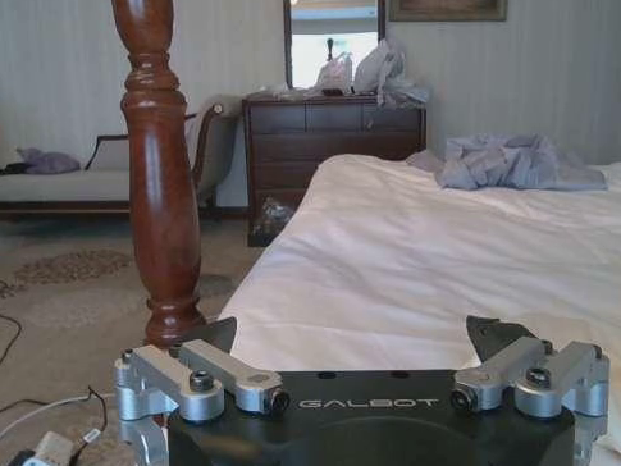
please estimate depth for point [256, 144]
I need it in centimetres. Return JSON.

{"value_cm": 325.8}

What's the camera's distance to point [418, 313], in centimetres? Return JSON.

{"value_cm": 46.1}

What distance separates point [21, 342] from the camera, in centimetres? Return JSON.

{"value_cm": 189.7}

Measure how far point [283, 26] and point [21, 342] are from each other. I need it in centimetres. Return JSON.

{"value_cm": 259.3}

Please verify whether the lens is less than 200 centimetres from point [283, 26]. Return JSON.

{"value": false}

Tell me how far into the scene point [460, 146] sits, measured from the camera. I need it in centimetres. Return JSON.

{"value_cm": 135.3}

